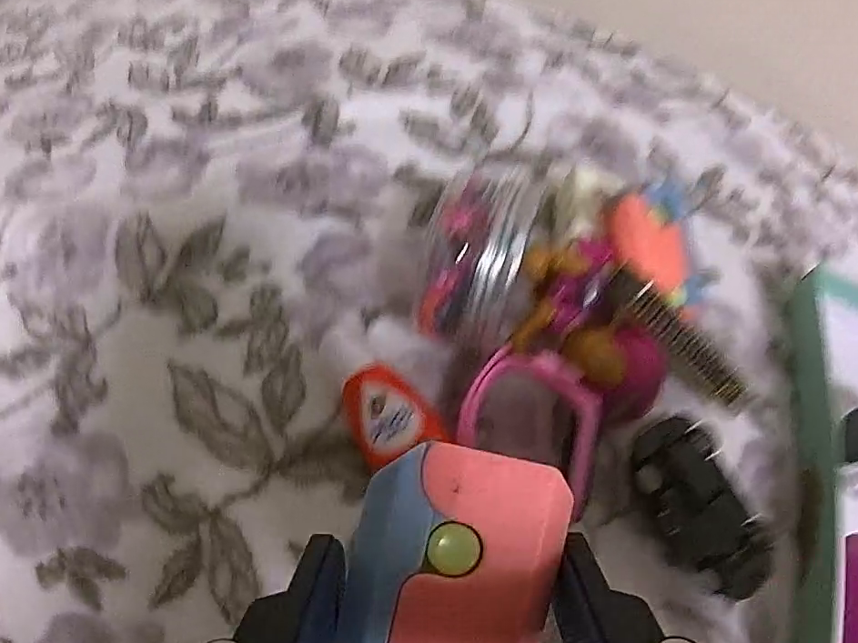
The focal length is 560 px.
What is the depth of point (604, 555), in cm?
20.1
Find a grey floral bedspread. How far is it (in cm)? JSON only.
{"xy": [32, 410], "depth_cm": 19.2}
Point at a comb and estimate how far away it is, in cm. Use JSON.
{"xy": [694, 357], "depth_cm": 21.0}
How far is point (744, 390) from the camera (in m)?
0.22
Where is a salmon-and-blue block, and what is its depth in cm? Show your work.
Position in the image: (456, 546)
Endpoints: (345, 584), (540, 632)
Size in pixels = √((540 − 345)² + (632 − 584)²) = 201 px
Real size ≈ 4.0 cm
Distance from the camera = focal length × real size / size in pixels = 560 × 4.0 / 201 = 11.1 cm
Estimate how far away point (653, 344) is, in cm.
20.3
